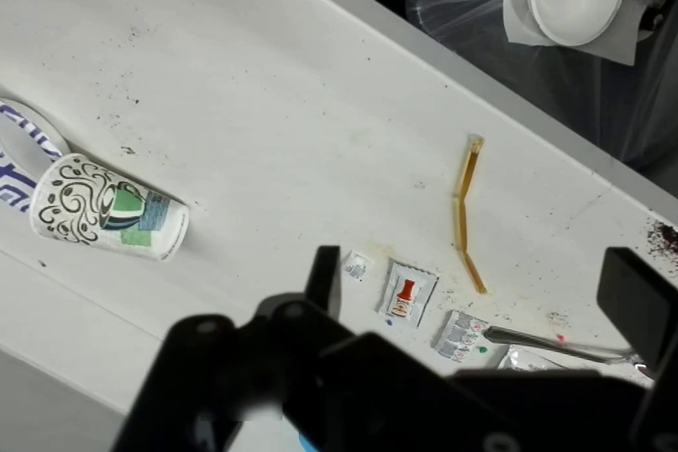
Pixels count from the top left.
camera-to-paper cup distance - 455mm
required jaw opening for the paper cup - 76mm
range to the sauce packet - 462mm
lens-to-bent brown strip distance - 386mm
